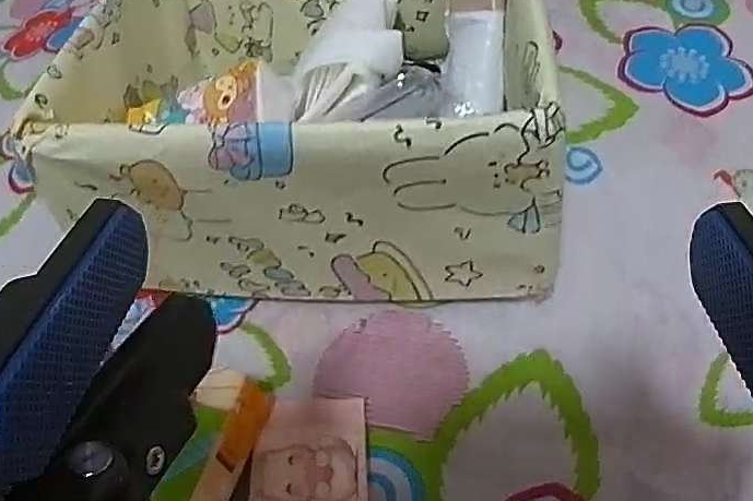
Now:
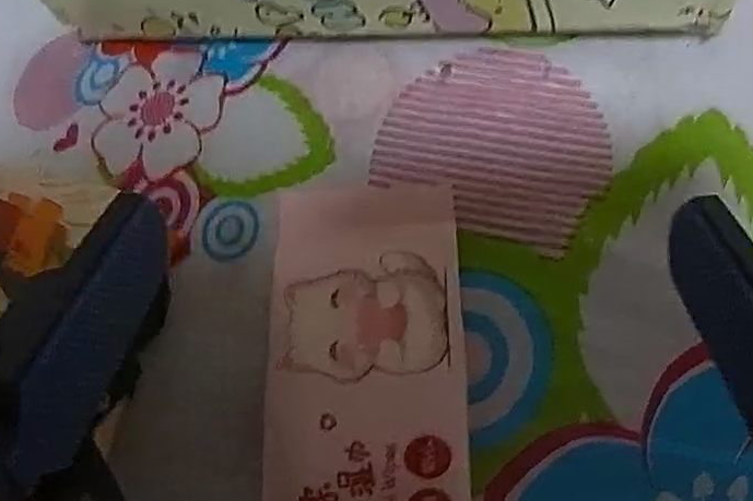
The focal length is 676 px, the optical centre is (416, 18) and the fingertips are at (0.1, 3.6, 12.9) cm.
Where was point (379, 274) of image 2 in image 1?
[317, 447]
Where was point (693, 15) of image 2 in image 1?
[526, 289]
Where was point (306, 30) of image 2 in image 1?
[271, 295]
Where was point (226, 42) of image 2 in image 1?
[217, 297]
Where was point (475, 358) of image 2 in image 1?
[375, 498]
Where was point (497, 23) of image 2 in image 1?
[395, 295]
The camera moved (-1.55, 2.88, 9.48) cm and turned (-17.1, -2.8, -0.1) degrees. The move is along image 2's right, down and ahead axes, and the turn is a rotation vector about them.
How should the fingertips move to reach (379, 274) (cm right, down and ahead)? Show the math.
Match in image 1: (317, 447)
Lens distortion: too large to triangulate
Depth ~ 13.1 cm
Right of the camera ~ -0.8 cm
Down from the camera ~ 5.2 cm
From the fingertips = (right, down, depth) - fingertips = (-0.8, 5.2, 13.1) - (0.1, 3.6, 12.9) = (-0.9, 1.6, 0.2) cm
Between the fingers? maybe
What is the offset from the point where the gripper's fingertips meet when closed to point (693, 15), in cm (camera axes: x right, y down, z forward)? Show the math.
Match in image 1: (526, 289)
Lens distortion: large, but it mostly cancels out here
Corrected for the turn = (526, 289) rotated by (17.1, 2.8, 0.1) degrees = (551, 76)
Shift in x = 551 - 693 = -142 px
Pixels from centre = 551 - 416 = 135 px
Depth = (focal length * move right - pixels from centre * move ahead) / shift = (676 * (-1.55) - 135 * 9.48) / (-142) = (-1047.8 - 1279.8) / (-142) = -2327.6 / (-142) = 16.4 cm
Right of the camera ~ 7.2 cm
Down from the camera ~ -0.1 cm
From the fingertips = (right, down, depth) - fingertips = (7.2, -0.1, 16.4) - (0.1, 3.6, 12.9) = (7.1, -3.7, 3.5) cm
Between the fingers? no
